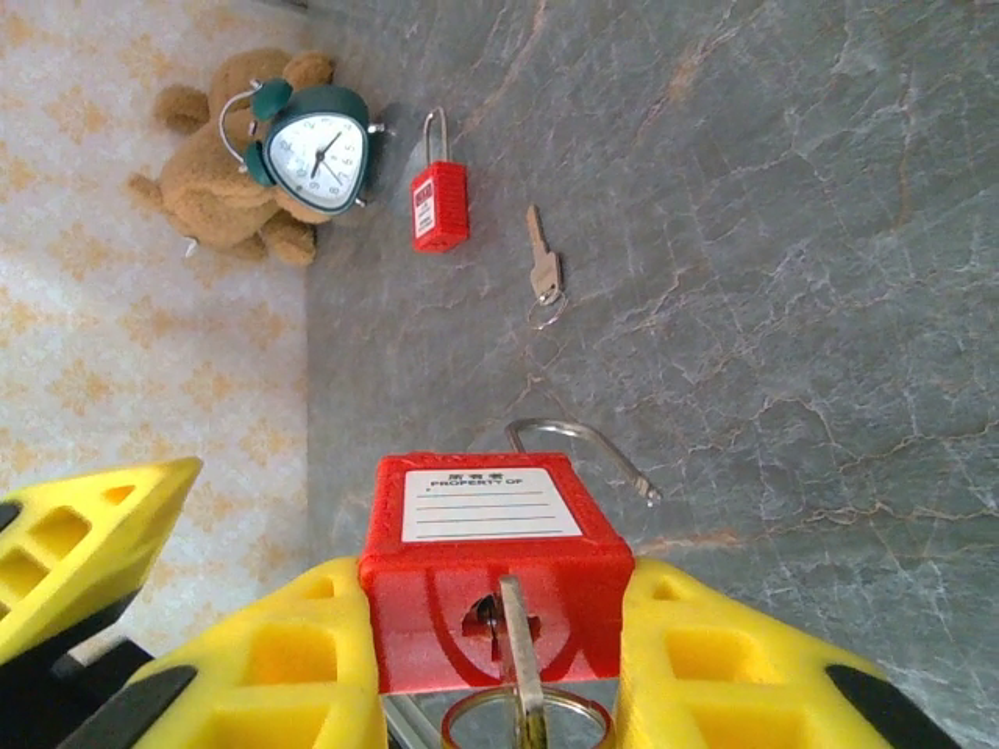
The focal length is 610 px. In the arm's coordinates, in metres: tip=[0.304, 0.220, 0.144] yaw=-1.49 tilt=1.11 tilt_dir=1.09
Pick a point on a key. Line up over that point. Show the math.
Key: at (547, 273)
Going straight down, the gripper lands at: (925, 515)
Gap right in the picture ≈ -0.160 m
Gap up in the picture ≈ 0.089 m
Picture right, in the arm's axes = (cos(yaw), sin(yaw)) = (cos(-1.49), sin(-1.49)) = (0.081, -0.997)
Picture up, in the arm's axes = (-sin(yaw), cos(yaw)) = (0.997, 0.081)
Move = gap right × picture right + gap up × picture up = -0.160 × (0.081, -0.997) + 0.089 × (0.997, 0.081) = (0.076, 0.167) m
Goal = tip + move = (0.304, 0.220) + (0.076, 0.167) = (0.380, 0.387) m
Distance to move = √(0.076² + 0.167²) = 0.183 m
Lined up before moving (within 0.02 m)? 0.183 ≥ 0.02, so no
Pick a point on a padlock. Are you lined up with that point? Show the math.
Padlock: at (439, 194)
Going straight down, the gripper lands at: (925, 515)
Gap right in the picture ≈ -0.241 m
Gap up in the picture ≈ 0.149 m
Picture right, in the arm's axes = (cos(yaw), sin(yaw)) = (cos(-1.49), sin(-1.49)) = (0.081, -0.997)
Picture up, in the arm's axes = (-sin(yaw), cos(yaw)) = (0.997, 0.081)
Move = gap right × picture right + gap up × picture up = -0.241 × (0.081, -0.997) + 0.149 × (0.997, 0.081) = (0.129, 0.252) m
Goal = tip + move = (0.304, 0.220) + (0.129, 0.252) = (0.433, 0.472) m
Distance to move = √(0.129² + 0.252²) = 0.283 m
Lined up (within 0.02 m)? 0.283 ≥ 0.02, so no
